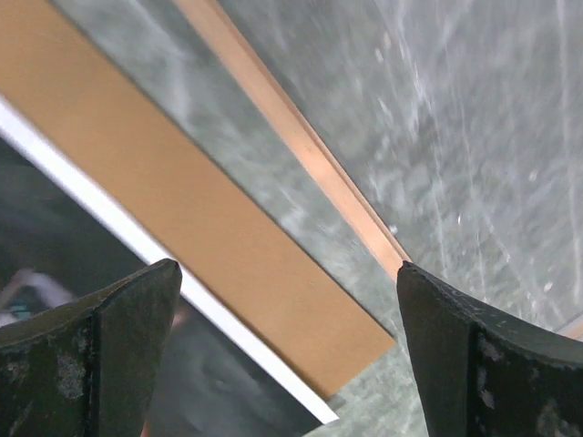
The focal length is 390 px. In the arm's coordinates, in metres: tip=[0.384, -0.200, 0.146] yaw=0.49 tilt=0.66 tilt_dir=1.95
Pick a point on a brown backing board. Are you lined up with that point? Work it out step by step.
Brown backing board: pixel (15, 40)
Where the gripper would land if lowered straight down: (277, 202)
Offset right in the image ≈ -0.158 m
Offset up in the image ≈ 0.101 m
Image right, in the arm's axes = (cos(yaw), sin(yaw)) = (cos(0.49), sin(0.49)) = (0.882, 0.471)
Image up, in the arm's axes = (-sin(yaw), cos(yaw)) = (-0.471, 0.882)
Move = offset right · image right + offset up · image up = -0.158 · (0.882, 0.471) + 0.101 · (-0.471, 0.882) = (-0.187, 0.015) m
Target = tip + move = (0.384, -0.200) + (-0.187, 0.015) = (0.197, -0.185) m
Distance to move = √((-0.187)² + 0.015²) = 0.188 m
Lined up (within 0.02 m)? 0.188 ≥ 0.02, so no
